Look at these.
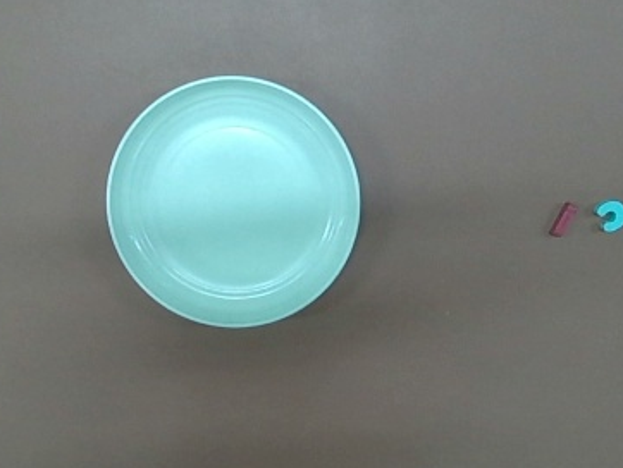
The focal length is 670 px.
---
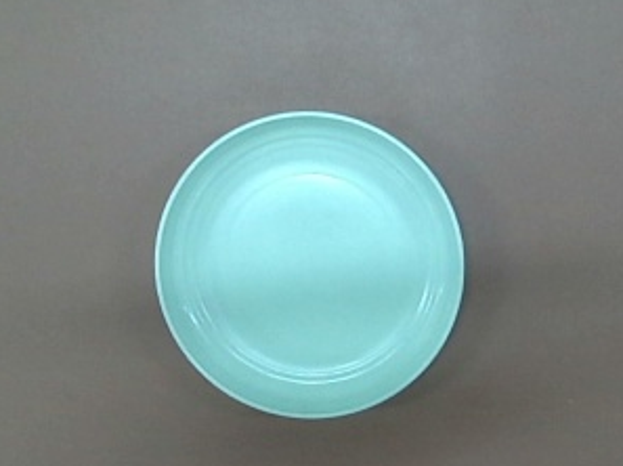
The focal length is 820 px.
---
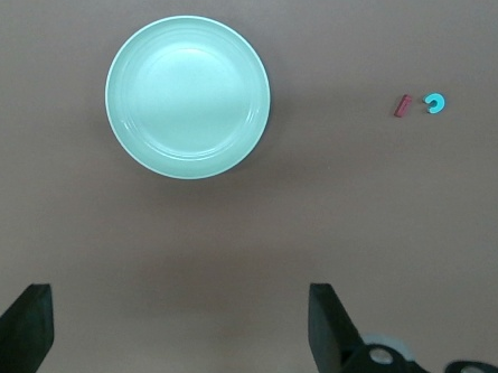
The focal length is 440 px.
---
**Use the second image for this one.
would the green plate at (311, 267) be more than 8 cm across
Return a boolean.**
True

